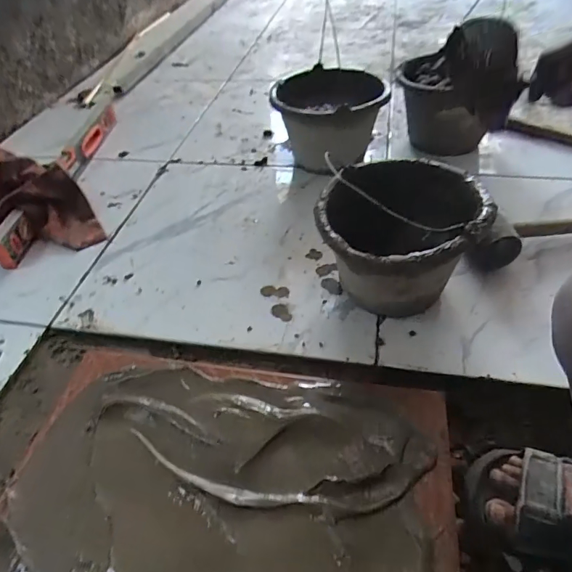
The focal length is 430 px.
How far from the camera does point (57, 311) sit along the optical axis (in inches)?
27.86

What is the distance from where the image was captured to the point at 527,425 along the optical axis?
1.846 feet

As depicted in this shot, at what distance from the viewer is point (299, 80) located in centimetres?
100.5

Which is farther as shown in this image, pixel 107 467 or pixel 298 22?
pixel 298 22

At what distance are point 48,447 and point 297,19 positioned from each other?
175.7 cm

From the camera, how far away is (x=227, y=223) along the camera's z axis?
0.854 meters

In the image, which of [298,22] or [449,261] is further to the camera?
[298,22]

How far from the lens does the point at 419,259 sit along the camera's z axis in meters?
0.516

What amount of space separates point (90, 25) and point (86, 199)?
984 millimetres

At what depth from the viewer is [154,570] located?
16.86 inches

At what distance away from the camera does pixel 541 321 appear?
0.628 meters

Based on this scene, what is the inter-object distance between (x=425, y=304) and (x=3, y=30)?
1.267m

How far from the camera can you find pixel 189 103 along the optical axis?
1255 mm

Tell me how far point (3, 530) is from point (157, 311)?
32.8 cm

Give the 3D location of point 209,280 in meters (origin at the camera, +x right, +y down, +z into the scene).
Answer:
(-0.128, -0.009, 0.729)

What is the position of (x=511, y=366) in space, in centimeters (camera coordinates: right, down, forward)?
(29.9, 10.7, 57.7)

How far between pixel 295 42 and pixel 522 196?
1.120 metres

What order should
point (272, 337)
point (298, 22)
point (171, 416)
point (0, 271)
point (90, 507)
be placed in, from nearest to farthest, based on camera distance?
point (90, 507), point (171, 416), point (272, 337), point (0, 271), point (298, 22)

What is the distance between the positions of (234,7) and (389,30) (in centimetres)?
70.5

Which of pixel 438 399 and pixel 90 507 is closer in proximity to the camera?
pixel 90 507

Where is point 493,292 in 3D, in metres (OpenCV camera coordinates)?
(0.321, 0.011, 0.672)

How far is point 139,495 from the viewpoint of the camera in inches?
18.76

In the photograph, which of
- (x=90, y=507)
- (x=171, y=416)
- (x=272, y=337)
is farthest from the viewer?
(x=272, y=337)
